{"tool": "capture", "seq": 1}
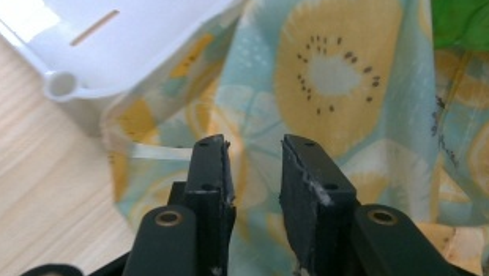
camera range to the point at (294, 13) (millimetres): 127
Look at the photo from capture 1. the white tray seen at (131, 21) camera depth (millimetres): 201
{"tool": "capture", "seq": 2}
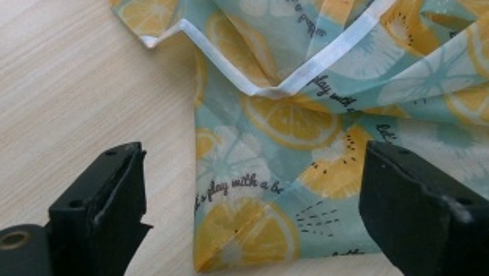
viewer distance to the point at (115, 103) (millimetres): 177
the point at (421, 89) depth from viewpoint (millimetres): 138
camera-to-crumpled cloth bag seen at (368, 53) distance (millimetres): 144
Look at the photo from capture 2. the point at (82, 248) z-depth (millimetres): 65
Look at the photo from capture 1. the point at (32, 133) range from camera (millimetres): 171
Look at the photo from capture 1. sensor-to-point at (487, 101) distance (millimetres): 191
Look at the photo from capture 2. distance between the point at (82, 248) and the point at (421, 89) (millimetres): 131
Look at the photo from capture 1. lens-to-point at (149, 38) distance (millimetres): 196
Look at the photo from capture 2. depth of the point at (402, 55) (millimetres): 147
